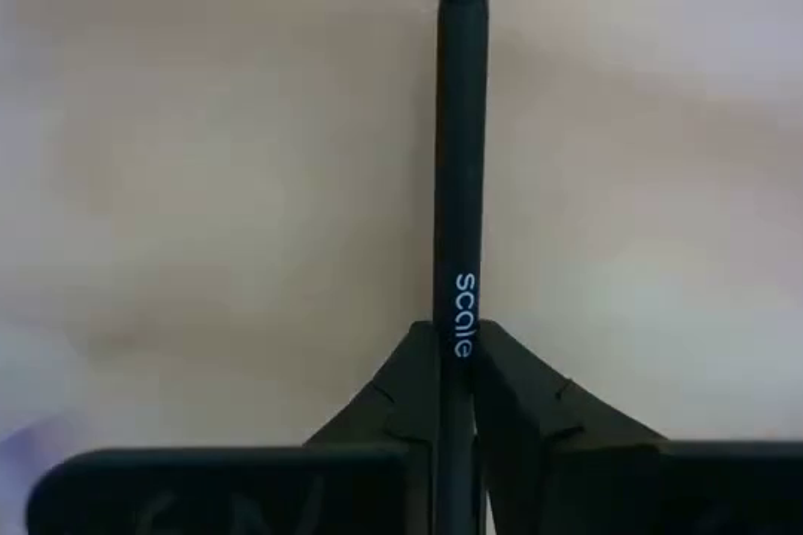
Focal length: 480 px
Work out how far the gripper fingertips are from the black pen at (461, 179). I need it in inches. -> 1.5 in
